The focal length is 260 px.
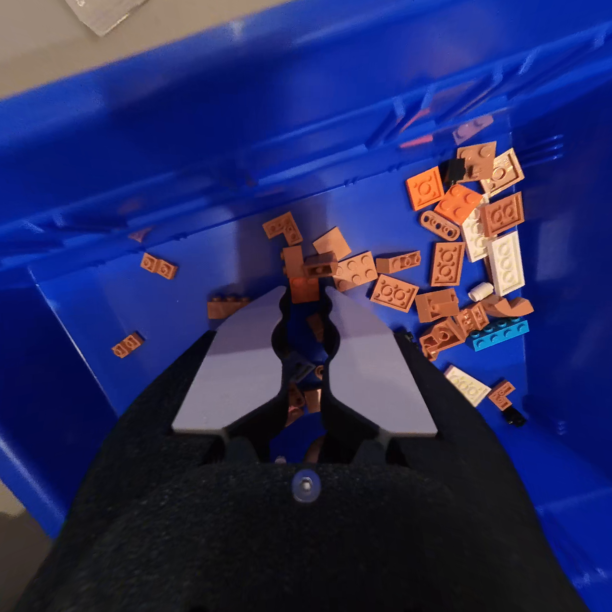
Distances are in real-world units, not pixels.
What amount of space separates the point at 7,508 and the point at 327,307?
0.277 meters

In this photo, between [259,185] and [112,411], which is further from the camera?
[112,411]

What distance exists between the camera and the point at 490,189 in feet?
0.438

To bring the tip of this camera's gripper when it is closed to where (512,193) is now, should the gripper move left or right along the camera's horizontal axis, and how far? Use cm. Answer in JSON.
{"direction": "right", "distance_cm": 11.1}

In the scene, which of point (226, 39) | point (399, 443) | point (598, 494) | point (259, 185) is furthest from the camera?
point (598, 494)

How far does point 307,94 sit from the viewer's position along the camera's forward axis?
47 mm

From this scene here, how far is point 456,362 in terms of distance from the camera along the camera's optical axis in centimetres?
16.6

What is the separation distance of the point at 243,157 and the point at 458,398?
8.7 centimetres

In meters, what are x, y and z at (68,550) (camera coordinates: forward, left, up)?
(0.044, 0.041, -0.042)

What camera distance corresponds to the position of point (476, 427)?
0.065 m

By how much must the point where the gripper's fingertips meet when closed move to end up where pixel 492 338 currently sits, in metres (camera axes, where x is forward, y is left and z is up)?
(0.005, -0.109, -0.028)

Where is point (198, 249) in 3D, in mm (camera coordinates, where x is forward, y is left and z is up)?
(138, 58, 31)

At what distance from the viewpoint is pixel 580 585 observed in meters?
0.111

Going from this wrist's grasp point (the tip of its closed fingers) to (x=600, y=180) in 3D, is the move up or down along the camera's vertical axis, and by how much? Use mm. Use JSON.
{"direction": "up", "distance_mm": 42}

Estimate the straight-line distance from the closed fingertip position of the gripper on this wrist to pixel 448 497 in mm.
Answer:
109

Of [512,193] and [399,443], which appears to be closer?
[399,443]

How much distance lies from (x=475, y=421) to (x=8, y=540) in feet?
1.084

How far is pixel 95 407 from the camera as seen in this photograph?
0.498ft

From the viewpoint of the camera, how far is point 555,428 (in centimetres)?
15.9

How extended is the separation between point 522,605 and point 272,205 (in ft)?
0.448

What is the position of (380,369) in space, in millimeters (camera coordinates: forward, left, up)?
(81, -23, -20)

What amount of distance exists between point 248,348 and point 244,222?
0.077m

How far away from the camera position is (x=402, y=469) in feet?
0.173

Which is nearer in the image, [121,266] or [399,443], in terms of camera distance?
[399,443]

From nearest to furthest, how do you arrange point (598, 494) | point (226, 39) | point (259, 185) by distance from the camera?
1. point (226, 39)
2. point (259, 185)
3. point (598, 494)

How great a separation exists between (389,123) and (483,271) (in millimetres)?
121

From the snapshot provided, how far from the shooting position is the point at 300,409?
16.7 centimetres
